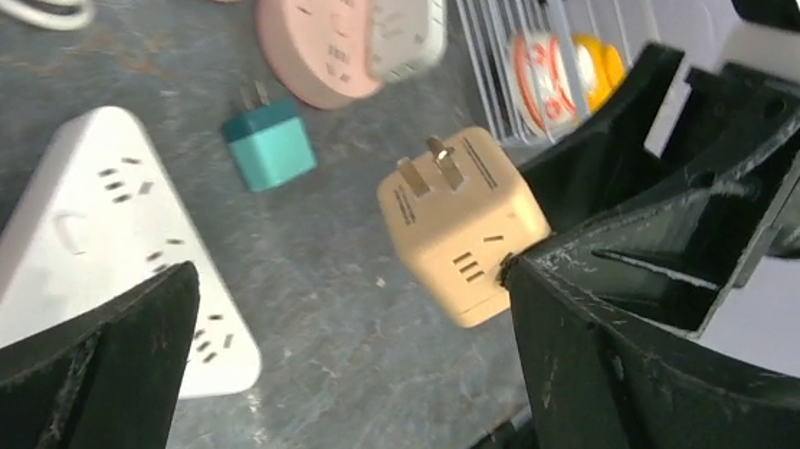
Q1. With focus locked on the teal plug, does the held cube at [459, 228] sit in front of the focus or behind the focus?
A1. in front of the focus

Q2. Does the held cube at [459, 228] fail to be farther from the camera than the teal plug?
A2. yes

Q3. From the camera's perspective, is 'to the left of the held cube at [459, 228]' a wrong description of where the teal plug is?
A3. no

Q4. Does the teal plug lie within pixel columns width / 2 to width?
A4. no

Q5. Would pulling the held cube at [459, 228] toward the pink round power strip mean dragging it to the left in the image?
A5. yes

